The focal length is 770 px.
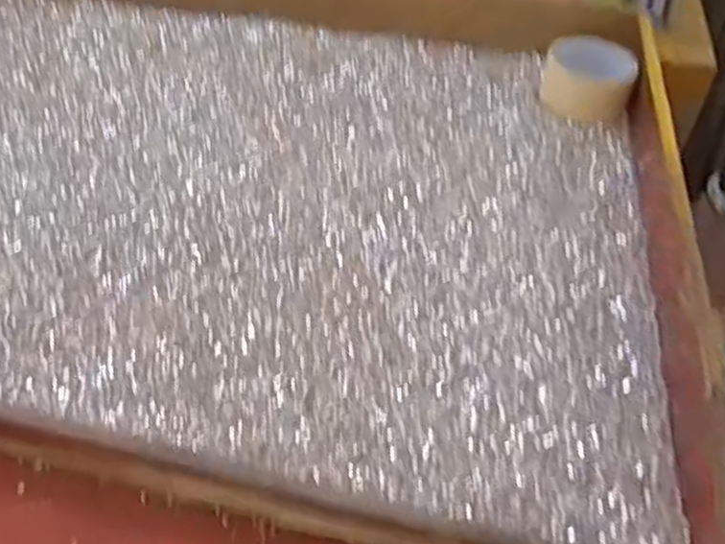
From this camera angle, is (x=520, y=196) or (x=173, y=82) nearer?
(x=520, y=196)

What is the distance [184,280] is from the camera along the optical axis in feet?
2.108

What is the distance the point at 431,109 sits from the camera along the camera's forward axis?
811mm

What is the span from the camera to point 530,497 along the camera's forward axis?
21.22 inches

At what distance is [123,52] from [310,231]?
1.175 feet

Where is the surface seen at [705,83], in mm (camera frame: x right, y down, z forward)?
(458, -260, 1086)

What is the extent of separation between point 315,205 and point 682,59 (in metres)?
0.692

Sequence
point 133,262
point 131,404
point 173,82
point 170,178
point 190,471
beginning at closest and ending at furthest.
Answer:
point 190,471
point 131,404
point 133,262
point 170,178
point 173,82

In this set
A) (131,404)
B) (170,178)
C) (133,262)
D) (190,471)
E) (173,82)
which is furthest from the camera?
(173,82)

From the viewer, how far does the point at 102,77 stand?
32.33 inches

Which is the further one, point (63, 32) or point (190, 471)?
point (63, 32)

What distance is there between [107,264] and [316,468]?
25.2 cm

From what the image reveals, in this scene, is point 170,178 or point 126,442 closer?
point 126,442

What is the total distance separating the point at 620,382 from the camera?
59.7 cm

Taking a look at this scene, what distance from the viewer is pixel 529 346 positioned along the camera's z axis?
614 millimetres

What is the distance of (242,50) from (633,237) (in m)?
0.452

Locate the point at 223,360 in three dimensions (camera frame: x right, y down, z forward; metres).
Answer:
(-0.108, 0.065, 0.596)

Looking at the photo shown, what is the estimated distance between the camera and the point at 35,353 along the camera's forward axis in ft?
1.904

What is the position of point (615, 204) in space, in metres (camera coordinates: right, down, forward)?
(0.222, -0.065, 0.726)

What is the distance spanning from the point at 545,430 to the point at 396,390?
0.338 feet

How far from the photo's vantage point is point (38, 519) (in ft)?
1.693

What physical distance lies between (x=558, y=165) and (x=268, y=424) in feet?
1.252

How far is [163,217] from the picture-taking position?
27.04 inches
